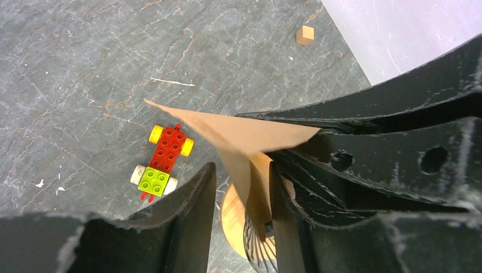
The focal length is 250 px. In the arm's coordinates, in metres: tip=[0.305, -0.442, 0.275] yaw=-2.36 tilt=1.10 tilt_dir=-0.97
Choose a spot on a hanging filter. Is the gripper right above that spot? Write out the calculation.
Hanging filter: pixel (244, 137)
Spot straight below the gripper: (190, 179)
Offset right in the image ≈ -0.009 m, ignoring height (the point only appears right of the landing spot because of the viewpoint)
Offset up in the image ≈ 0.012 m
Image right, in the arm's axes = (cos(yaw), sin(yaw)) = (cos(-2.36), sin(-2.36)) = (-0.710, -0.704)
Image up, in the arm's axes = (-sin(yaw), cos(yaw)) = (0.704, -0.710)
Move = offset right * image right + offset up * image up = -0.009 * (-0.710, -0.704) + 0.012 * (0.704, -0.710) = (0.015, -0.002) m
Goal = tip + move = (0.305, -0.442) + (0.015, -0.002) = (0.320, -0.444) m
Distance to move = sqrt(0.015^2 + (-0.002)^2) = 0.015 m
Lined up (within 0.02 m)? 0.015 < 0.02, so yes
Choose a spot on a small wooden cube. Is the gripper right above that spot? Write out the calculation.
Small wooden cube: pixel (304, 35)
Spot straight below the gripper: (190, 179)
Offset right in the image ≈ 0.203 m
Offset up in the image ≈ 0.270 m
Image right, in the arm's axes = (cos(yaw), sin(yaw)) = (cos(-2.36), sin(-2.36)) = (-0.710, -0.704)
Image up, in the arm's axes = (-sin(yaw), cos(yaw)) = (0.704, -0.710)
Move = offset right * image right + offset up * image up = 0.203 * (-0.710, -0.704) + 0.270 * (0.704, -0.710) = (0.046, -0.335) m
Goal = tip + move = (0.305, -0.442) + (0.046, -0.335) = (0.351, -0.777) m
Distance to move = sqrt(0.046^2 + (-0.335)^2) = 0.338 m
Lined up (within 0.02 m)? 0.338 >= 0.02, so no
